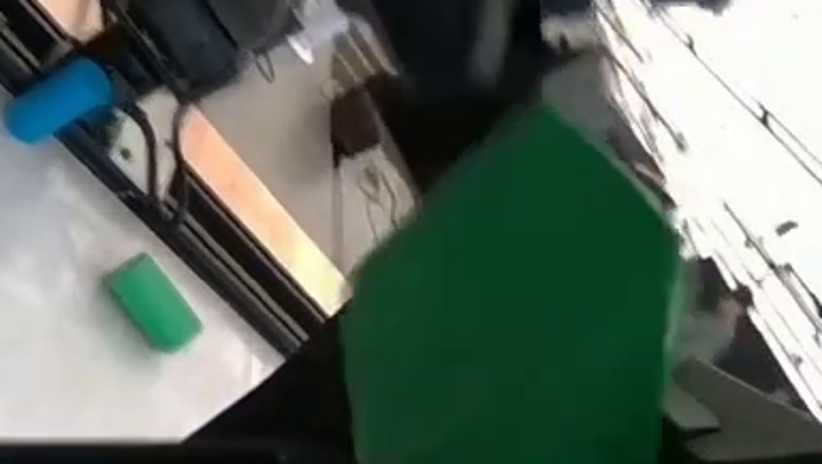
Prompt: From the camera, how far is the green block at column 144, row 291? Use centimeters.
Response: I'd estimate 43.1 cm.

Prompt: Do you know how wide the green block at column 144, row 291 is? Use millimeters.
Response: Around 33 mm across.

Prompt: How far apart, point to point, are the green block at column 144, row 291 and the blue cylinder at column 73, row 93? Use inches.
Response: My estimate is 5.1 in.

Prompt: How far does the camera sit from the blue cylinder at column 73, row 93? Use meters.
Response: Looks like 0.423 m.

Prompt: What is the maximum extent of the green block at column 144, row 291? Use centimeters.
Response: I make the green block at column 144, row 291 about 6.4 cm.

